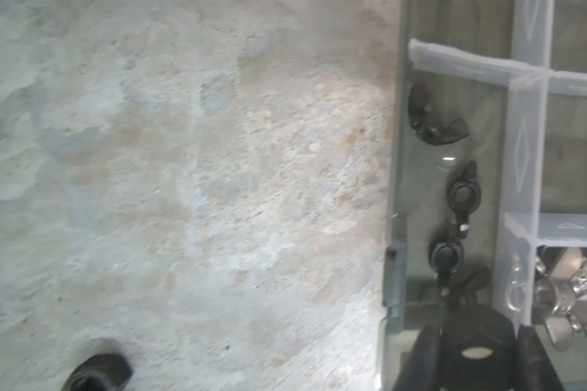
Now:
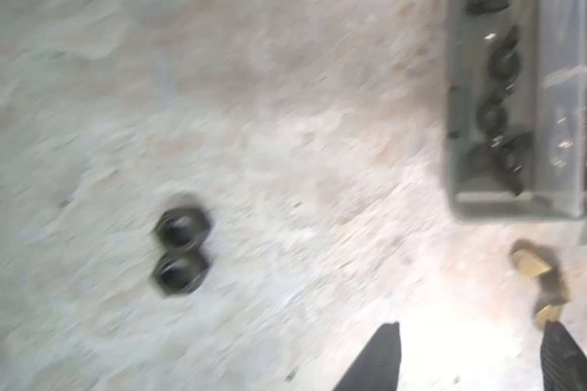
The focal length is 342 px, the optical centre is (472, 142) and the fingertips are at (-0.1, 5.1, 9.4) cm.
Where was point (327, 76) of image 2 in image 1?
[265, 210]
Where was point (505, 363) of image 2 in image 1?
out of view
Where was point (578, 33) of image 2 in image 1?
[533, 191]
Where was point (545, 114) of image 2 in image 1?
[504, 254]
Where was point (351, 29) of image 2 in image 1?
[293, 158]
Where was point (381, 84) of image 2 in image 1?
[325, 216]
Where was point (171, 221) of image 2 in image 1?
[81, 380]
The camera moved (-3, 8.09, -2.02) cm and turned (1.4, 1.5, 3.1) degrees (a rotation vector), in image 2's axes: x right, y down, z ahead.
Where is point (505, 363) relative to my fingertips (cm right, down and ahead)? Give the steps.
Same point in image 1: out of view, so can't triangulate
Depth by eye ~ 22.8 cm
Right of the camera ~ 2.2 cm
Down from the camera ~ 13.7 cm
From the fingertips = (right, down, depth) - fingertips = (2.2, 13.7, 22.8) - (-0.1, 5.1, 9.4) = (2.3, 8.6, 13.4) cm
Would the fingertips close on that exact spot? no
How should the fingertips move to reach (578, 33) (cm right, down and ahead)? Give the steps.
Same point in image 1: (533, 191)
Lens distortion: small
Corrected for the turn = (533, 191) rotated by (-1.4, -1.5, -3.1) degrees = (527, 196)
Disparity in y = 196 - 33 = 163 px
Pixels from centre = 196 - 142 = 54 px
Depth = (focal length * move down - pixels from centre * move ahead) / disparity = (342 * 8.09 - 54 * (-2.02)) / 163 = (2766.78 - (-109.08)) / 163 = 2875.86 / 163 = 17.6 cm
Right of the camera ~ 5.5 cm
Down from the camera ~ -5.3 cm
From the fingertips = (right, down, depth) - fingertips = (5.5, -5.3, 17.6) - (-0.1, 5.1, 9.4) = (5.6, -10.4, 8.2) cm
Would the fingertips close on that exact spot? no
